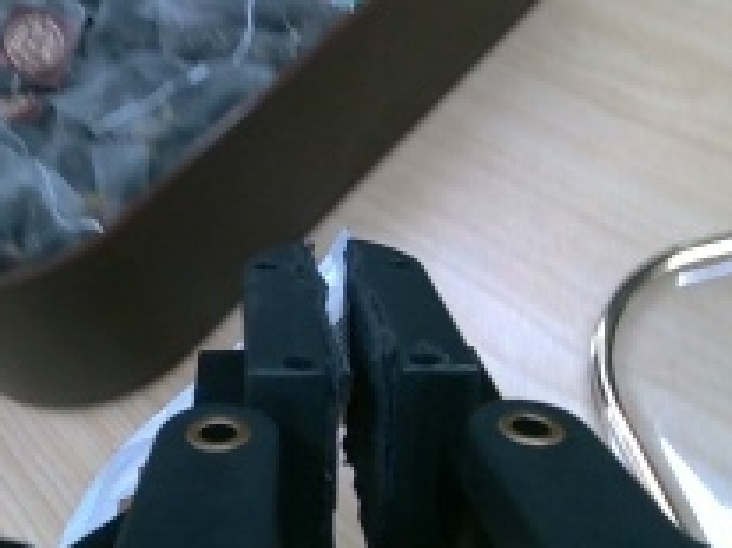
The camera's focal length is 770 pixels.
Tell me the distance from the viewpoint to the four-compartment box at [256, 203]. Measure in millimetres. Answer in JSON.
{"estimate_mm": 189}
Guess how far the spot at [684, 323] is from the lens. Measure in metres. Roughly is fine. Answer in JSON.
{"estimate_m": 0.21}
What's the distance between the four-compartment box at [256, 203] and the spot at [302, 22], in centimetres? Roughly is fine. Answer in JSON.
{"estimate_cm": 5}
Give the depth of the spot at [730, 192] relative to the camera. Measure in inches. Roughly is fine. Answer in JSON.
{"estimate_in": 9}
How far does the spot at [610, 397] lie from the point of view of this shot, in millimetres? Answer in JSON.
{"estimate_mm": 197}
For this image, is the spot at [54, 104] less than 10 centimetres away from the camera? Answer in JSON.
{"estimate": false}
